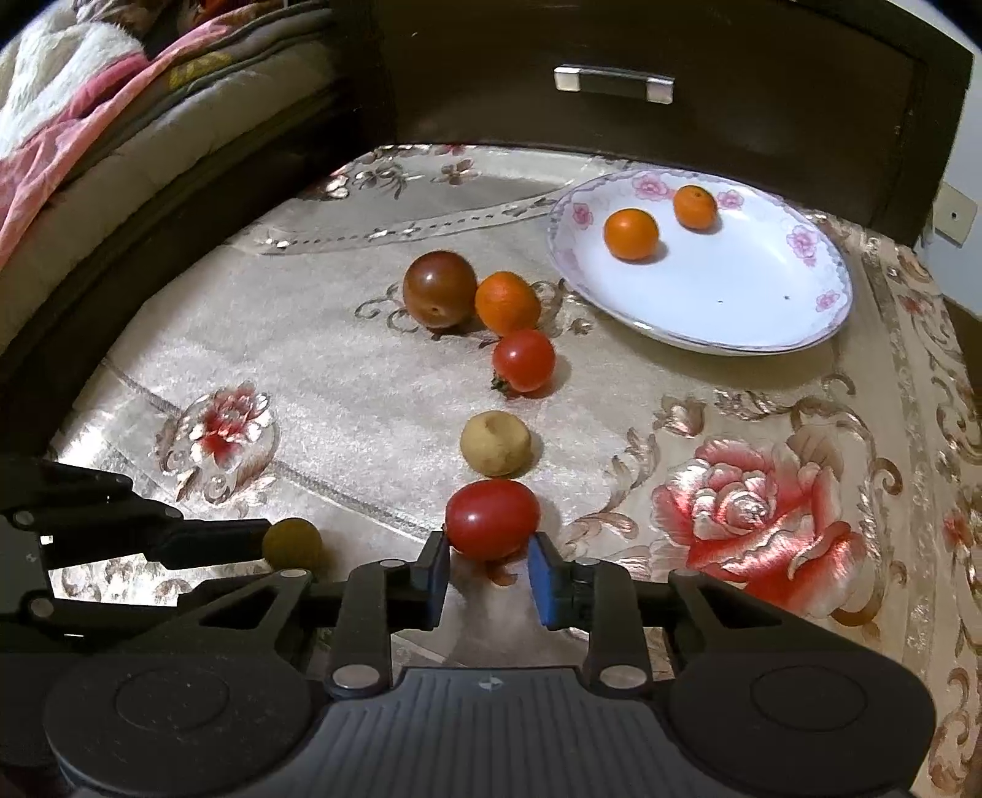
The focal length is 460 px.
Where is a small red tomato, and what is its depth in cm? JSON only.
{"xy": [492, 516], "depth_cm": 13.8}
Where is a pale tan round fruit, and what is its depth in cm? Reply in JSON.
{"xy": [496, 441], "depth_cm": 17.8}
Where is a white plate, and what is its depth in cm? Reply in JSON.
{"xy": [761, 283], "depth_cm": 22.6}
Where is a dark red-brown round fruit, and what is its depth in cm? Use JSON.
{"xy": [437, 283], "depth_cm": 21.9}
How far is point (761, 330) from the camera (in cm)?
20.7
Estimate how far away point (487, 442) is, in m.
0.18
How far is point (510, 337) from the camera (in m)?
0.20
